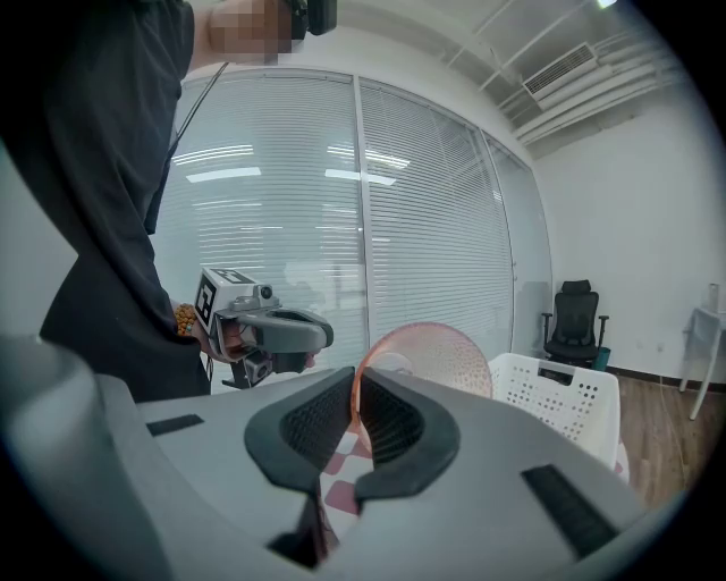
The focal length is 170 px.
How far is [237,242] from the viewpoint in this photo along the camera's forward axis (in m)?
0.537

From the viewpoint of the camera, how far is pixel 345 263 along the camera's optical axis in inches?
25.80

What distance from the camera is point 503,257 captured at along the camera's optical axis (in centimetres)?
96.7

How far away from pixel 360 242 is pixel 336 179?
0.935ft

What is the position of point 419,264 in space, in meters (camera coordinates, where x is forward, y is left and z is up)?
(0.752, -0.261, 0.098)

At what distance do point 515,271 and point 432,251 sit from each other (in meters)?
0.836

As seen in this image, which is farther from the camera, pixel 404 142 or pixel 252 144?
pixel 404 142

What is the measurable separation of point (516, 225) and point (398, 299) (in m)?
1.253

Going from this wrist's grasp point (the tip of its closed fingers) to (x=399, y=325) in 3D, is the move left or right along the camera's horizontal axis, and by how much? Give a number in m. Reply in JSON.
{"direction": "right", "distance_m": 0.172}

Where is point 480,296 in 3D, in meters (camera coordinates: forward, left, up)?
(0.888, -0.697, -0.060)

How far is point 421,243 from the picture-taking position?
75.7cm

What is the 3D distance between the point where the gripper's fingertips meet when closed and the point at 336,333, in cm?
56.2

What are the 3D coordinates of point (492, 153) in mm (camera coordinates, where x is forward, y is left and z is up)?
(1006, -1099, 1111)

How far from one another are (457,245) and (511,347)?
3.141 feet

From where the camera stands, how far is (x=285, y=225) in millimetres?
588

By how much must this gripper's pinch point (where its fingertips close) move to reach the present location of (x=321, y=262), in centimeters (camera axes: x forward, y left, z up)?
(52.3, 14.3, 14.2)

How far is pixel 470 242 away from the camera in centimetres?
86.1

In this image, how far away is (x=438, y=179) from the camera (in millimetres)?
801

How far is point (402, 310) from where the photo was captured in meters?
0.725

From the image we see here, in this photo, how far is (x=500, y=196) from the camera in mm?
988

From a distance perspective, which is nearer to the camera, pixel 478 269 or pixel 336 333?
pixel 336 333

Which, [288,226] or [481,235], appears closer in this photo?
[288,226]

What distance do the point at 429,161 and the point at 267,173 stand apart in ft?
2.685

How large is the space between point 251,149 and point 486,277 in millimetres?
1376

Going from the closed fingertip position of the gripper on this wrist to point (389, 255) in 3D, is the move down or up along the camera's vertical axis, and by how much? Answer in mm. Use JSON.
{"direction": "up", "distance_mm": 181}
